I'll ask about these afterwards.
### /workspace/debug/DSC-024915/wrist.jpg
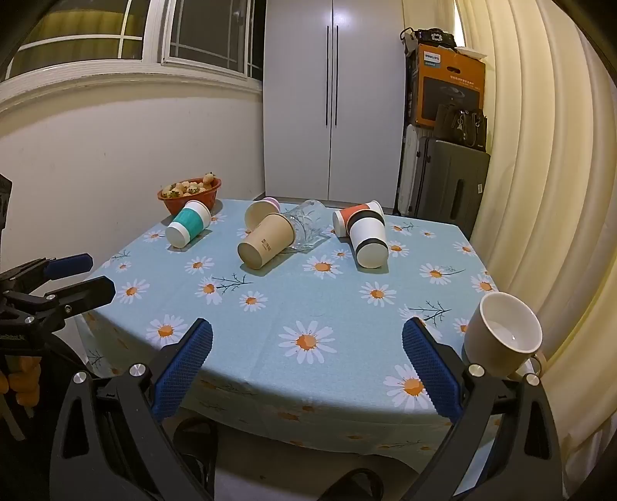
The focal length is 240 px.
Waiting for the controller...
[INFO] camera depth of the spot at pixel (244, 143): 1.43 meters
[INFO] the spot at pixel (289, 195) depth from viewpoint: 1.83 meters
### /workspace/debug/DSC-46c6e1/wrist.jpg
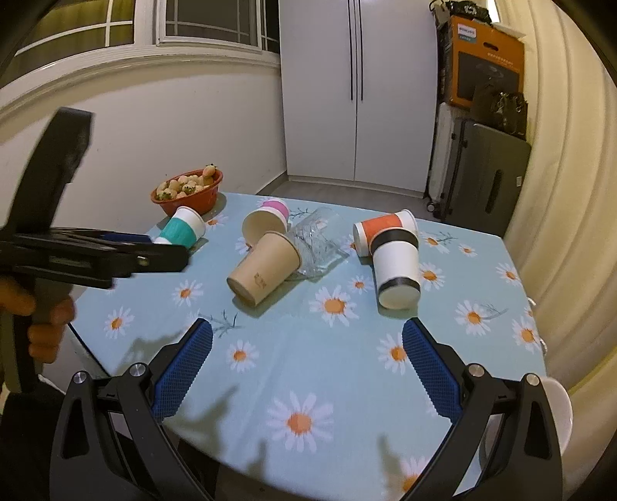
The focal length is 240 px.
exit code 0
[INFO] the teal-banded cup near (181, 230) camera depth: 0.37 meters
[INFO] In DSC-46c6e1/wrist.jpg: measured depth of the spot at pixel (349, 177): 1.60 meters
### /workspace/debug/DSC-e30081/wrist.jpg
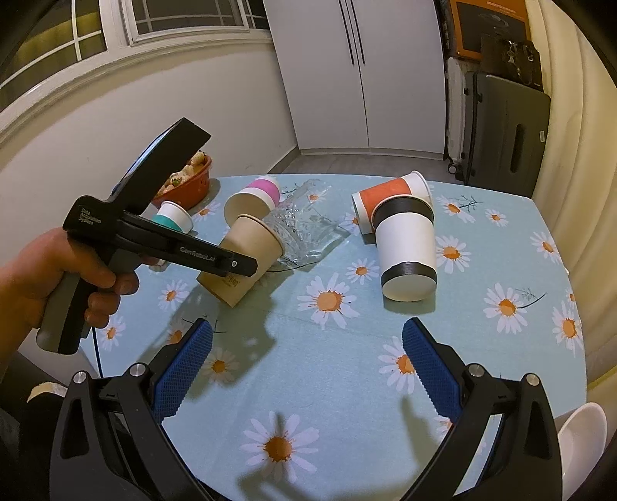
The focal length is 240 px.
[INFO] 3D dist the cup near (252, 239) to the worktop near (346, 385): 0.17 meters
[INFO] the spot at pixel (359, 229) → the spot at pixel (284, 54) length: 1.47 meters
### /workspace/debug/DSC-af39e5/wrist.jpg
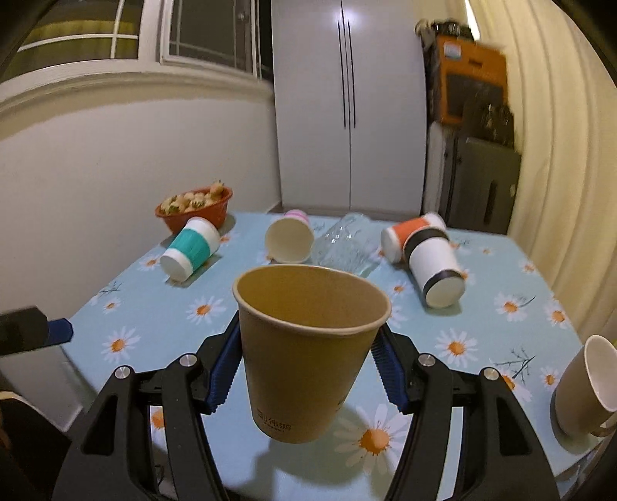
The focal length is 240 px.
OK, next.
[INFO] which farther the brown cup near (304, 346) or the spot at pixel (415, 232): the spot at pixel (415, 232)
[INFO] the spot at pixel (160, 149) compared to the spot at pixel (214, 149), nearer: the spot at pixel (160, 149)
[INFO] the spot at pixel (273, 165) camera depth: 1.60 meters
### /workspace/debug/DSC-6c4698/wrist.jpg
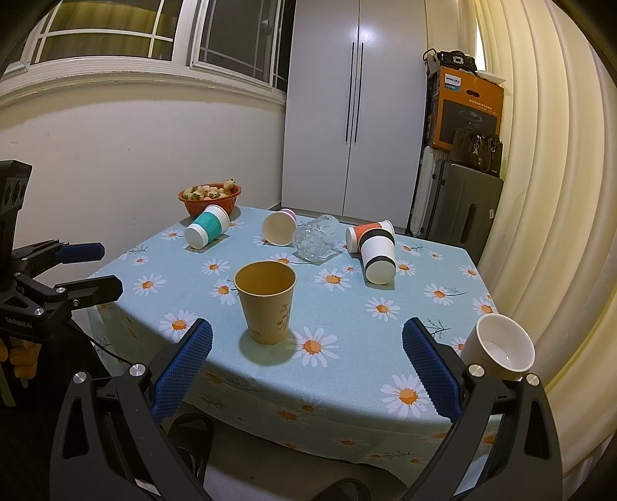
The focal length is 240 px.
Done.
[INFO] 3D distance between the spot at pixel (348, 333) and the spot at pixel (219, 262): 0.28 meters
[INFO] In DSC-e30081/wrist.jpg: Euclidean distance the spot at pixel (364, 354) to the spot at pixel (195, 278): 0.25 meters
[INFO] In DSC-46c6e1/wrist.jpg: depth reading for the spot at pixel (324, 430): 0.18 meters
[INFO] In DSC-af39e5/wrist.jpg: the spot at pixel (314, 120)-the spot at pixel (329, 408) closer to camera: the spot at pixel (329, 408)
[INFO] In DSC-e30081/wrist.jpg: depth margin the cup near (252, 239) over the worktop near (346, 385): 0.06 meters
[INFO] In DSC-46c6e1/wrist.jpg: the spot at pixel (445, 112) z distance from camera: 1.00 meters
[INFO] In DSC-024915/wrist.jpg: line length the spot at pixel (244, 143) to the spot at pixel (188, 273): 1.34 meters
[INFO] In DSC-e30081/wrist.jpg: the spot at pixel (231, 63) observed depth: 0.86 meters
